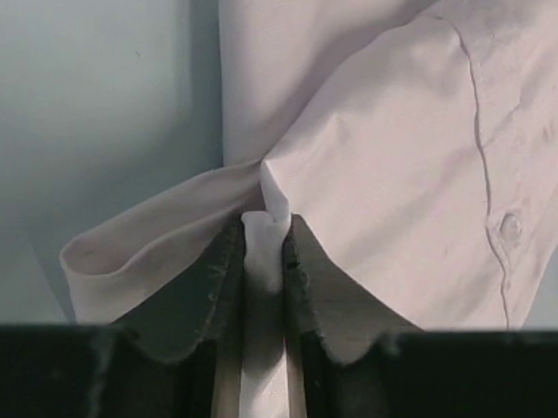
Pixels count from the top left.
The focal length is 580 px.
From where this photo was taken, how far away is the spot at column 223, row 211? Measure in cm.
14.2 centimeters.
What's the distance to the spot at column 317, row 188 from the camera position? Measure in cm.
14.9 centimeters.
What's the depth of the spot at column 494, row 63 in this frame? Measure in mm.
193 millimeters.
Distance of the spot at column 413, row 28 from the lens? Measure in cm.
17.5 centimeters.
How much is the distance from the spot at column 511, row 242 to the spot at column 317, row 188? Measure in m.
0.122 meters.
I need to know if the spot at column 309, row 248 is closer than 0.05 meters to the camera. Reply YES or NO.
NO.
